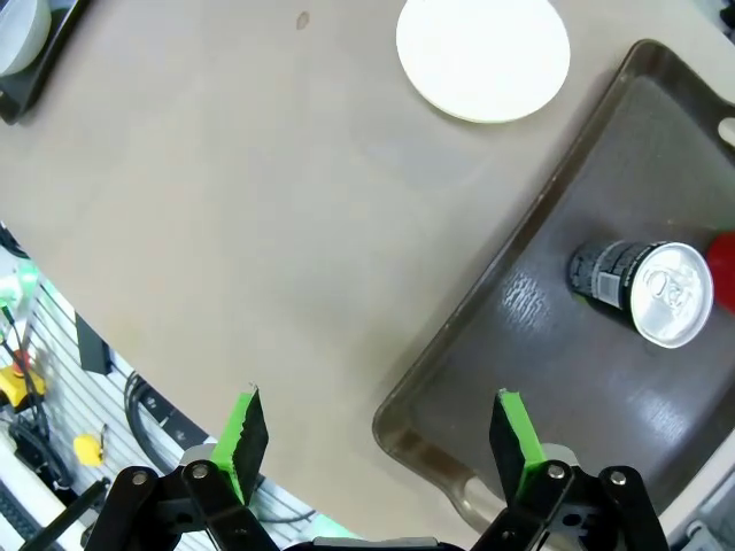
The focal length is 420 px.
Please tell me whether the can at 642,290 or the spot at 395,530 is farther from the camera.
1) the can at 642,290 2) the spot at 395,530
2
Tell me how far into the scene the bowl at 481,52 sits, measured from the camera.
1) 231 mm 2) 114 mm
1
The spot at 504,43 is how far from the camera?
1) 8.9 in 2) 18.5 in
1
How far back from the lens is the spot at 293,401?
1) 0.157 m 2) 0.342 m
2
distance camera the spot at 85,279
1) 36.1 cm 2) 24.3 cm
1
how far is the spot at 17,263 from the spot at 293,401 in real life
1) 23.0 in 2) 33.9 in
1
